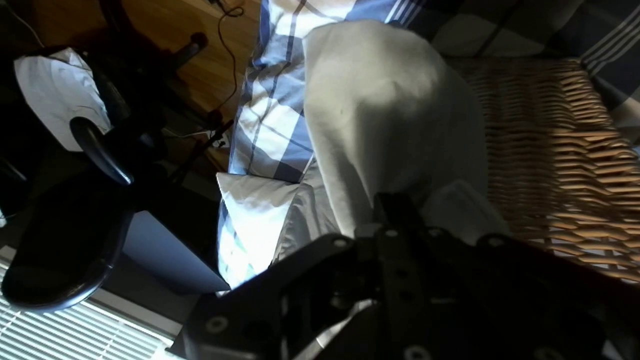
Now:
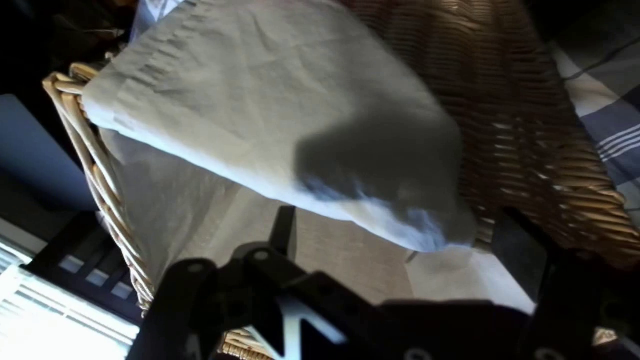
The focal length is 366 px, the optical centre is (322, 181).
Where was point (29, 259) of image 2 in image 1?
[170, 341]
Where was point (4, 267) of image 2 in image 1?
[153, 351]
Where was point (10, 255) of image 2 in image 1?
[156, 340]
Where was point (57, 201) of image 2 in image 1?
[185, 287]
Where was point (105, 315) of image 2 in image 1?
out of view
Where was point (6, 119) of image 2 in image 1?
[143, 230]
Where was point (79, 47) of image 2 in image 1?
[181, 150]
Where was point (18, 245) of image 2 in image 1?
[161, 330]
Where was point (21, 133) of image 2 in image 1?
[154, 239]
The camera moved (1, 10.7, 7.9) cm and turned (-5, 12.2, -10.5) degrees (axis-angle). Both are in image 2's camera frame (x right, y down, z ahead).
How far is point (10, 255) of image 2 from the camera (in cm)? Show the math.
In image 1: (156, 340)
Lens distortion: small
Corrected for the turn = (156, 340) rotated by (5, -12.2, 10.5) degrees = (30, 279)
Parallax in y = 279 − 255 = 24 px
Pixels from centre = 279 − 181 = 98 px
Depth = (focal length × move down − pixels from centre × move ahead) ÷ parallax = (366 × 10.7 − 98 × 7.9) ÷ 24 = (3916.2 − 774.2) ÷ 24 = 3142 ÷ 24 = 130.9 cm
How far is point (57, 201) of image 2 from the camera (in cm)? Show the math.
In image 1: (185, 287)
Lens distortion: small
Corrected for the turn = (185, 287) rotated by (5, -12.2, 10.5) degrees = (74, 227)
Parallax in y = 227 − 201 = 26 px
Pixels from centre = 227 − 181 = 46 px
Depth = (focal length × move down − pixels from centre × move ahead) ÷ parallax = (366 × 10.7 − 46 × 7.9) ÷ 26 = (3916.2 − 363.4) ÷ 26 = 3552.8 ÷ 26 = 136.6 cm
